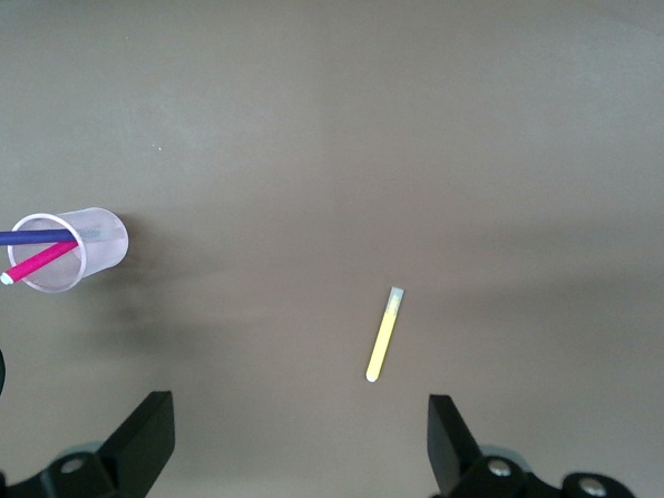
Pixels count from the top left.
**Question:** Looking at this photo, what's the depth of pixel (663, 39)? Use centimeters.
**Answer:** Around 48.0 centimeters.

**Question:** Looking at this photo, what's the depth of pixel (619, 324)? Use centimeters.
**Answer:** Around 54.8 centimeters.

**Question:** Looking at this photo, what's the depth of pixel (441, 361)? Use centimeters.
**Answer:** Around 57.4 centimeters.

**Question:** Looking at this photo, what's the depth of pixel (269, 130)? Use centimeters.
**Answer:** Around 53.0 centimeters.

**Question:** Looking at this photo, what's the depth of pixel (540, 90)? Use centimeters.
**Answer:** Around 50.0 centimeters.

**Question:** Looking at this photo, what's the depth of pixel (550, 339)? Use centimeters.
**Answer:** Around 55.8 centimeters.

